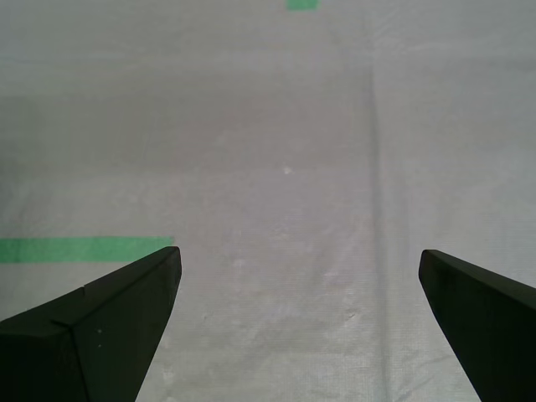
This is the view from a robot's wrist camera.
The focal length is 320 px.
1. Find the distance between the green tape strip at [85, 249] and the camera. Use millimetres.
~249 mm
